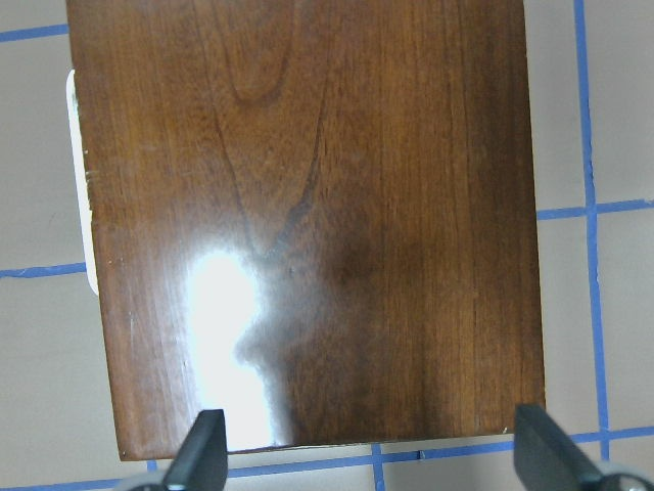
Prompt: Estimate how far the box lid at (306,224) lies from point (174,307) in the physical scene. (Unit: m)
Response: About 0.093 meters apart.

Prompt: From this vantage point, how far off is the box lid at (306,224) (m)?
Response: Around 0.278 meters.

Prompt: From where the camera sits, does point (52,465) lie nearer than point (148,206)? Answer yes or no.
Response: no

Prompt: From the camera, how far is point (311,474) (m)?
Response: Around 0.508 meters.

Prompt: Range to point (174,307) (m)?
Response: The depth is 0.282 meters.

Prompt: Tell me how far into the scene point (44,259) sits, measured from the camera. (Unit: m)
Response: It's roughly 0.497 meters from the lens.

